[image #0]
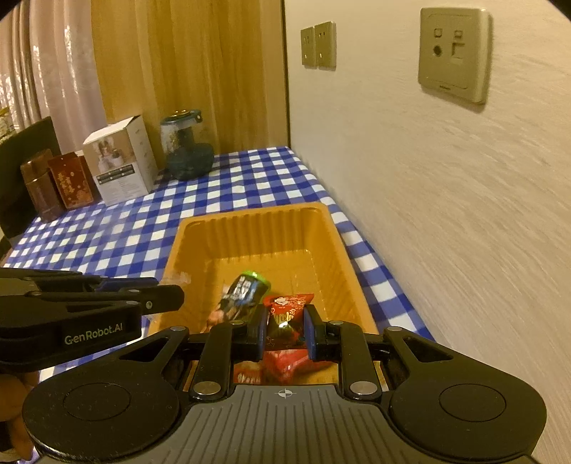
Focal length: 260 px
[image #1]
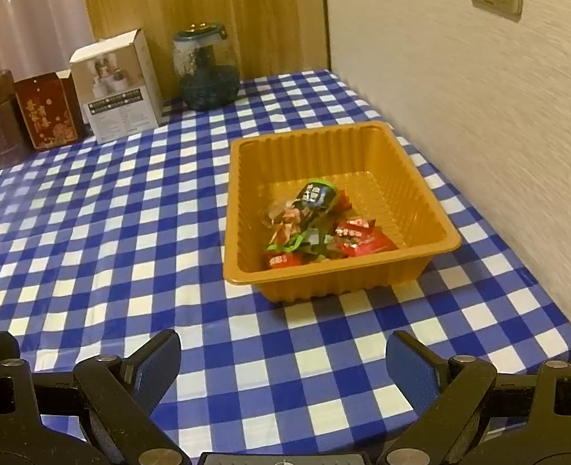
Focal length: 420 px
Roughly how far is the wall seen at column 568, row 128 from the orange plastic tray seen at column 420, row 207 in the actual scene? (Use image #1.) ~174 millimeters
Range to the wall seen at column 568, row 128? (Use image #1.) ~306 millimeters
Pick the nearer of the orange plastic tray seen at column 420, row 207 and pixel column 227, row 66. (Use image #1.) the orange plastic tray seen at column 420, row 207
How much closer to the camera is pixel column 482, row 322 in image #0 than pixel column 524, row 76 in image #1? 152 millimeters
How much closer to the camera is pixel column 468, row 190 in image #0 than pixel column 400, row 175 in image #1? 289 millimeters
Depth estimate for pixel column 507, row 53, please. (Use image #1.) ~357 millimeters
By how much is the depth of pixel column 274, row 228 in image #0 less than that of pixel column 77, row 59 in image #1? 283 millimeters
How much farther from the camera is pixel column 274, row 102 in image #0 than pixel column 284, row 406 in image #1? 331 millimeters
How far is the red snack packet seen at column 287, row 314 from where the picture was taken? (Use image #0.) ~138 millimeters
